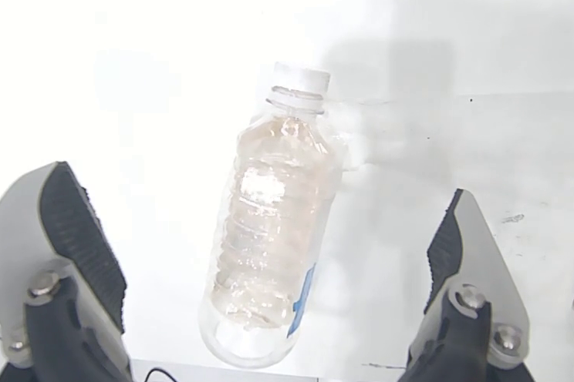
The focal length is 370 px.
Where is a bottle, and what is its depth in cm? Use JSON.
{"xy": [288, 170], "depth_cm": 19.6}
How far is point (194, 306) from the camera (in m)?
0.296
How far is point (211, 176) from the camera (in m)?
0.256
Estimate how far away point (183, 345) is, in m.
0.312
